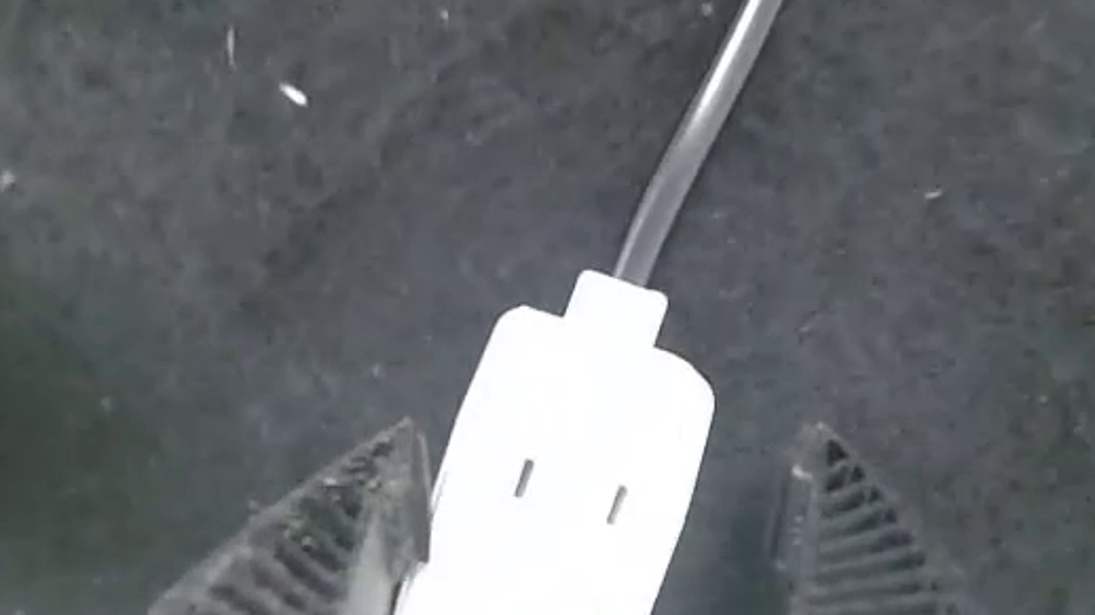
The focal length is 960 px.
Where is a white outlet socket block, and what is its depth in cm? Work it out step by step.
Location: (559, 514)
Edge pixels: (442, 462), (677, 538)
Apparent size = √((677 - 442)² + (538 - 462)²) = 247 px
Physical size ≈ 2.9 cm
Depth = focal length · physical size / apparent size = 960 · 2.9 / 247 = 11.3 cm
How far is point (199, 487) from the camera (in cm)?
13.5
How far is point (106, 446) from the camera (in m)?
0.13
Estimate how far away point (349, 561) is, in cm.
10.2
